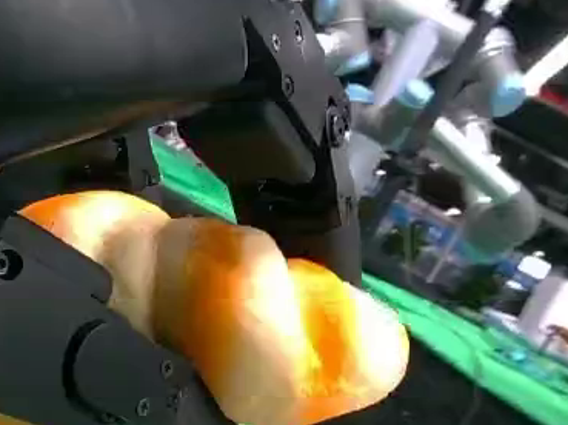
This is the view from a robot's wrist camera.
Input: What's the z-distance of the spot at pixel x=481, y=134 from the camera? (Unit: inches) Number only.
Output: 66.0
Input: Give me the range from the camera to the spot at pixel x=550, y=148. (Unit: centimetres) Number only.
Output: 562.3
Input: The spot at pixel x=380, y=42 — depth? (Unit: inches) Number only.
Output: 73.8
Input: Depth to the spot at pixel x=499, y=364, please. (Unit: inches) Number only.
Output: 32.1
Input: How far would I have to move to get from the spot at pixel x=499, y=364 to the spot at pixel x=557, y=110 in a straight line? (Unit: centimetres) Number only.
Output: 540.0
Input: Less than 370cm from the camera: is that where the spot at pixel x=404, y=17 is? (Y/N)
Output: Y.
